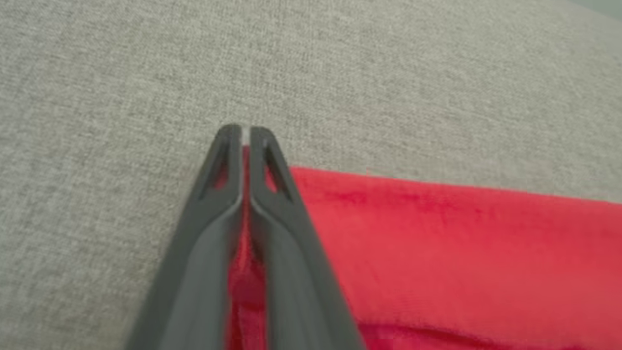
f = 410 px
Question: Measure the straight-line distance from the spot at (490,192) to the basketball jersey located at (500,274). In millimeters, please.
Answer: around 24 millimeters

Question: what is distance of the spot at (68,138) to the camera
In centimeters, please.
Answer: around 9.2 centimeters

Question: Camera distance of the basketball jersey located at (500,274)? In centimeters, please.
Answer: around 12.3 centimeters

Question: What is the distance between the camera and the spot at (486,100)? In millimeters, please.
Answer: around 160 millimeters

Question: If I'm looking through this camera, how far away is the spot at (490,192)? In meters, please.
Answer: around 0.134 meters

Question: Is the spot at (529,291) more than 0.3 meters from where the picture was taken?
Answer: no

